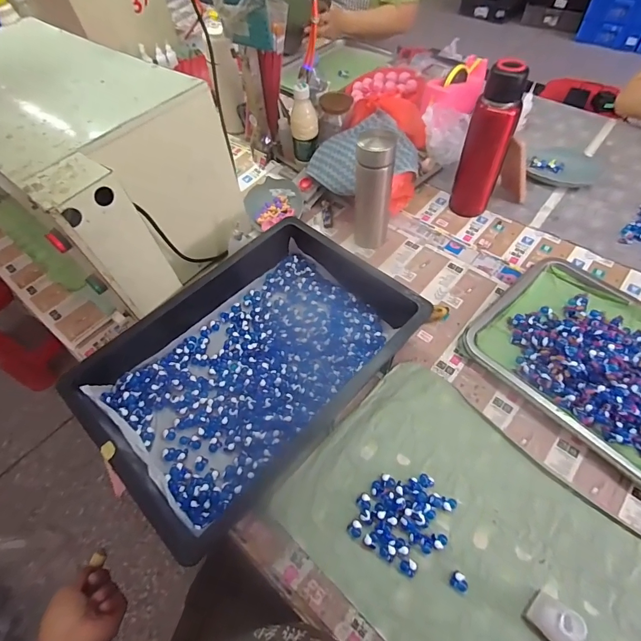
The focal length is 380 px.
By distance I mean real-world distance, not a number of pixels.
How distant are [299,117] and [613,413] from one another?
765 mm

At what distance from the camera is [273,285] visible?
0.70 meters

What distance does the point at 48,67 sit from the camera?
0.60 meters

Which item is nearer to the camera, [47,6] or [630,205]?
[630,205]

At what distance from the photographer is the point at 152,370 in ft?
1.97

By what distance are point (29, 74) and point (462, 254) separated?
30.78 inches

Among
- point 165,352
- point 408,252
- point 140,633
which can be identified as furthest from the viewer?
point 140,633

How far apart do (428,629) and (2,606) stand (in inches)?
50.26

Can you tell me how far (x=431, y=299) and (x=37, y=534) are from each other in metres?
1.33

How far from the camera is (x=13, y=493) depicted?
127.6 cm

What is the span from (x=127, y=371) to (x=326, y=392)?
30.7 cm

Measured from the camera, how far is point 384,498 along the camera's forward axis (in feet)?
1.62

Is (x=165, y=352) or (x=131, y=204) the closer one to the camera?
(x=131, y=204)

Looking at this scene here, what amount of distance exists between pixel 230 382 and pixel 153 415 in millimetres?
121

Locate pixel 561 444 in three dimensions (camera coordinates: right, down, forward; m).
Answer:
(0.334, 0.171, 0.531)

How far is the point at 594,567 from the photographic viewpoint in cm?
44.8

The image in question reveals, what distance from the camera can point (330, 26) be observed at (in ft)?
3.85

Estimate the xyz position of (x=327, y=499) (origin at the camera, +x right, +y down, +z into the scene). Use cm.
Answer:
(0.9, 23.5, 50.3)

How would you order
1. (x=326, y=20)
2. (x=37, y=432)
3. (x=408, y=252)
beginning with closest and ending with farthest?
(x=408, y=252)
(x=326, y=20)
(x=37, y=432)

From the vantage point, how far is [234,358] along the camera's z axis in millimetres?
621

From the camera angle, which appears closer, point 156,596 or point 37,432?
point 156,596

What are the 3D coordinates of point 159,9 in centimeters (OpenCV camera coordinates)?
(-51.0, -98.9, 121.8)

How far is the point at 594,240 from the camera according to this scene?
2.375ft
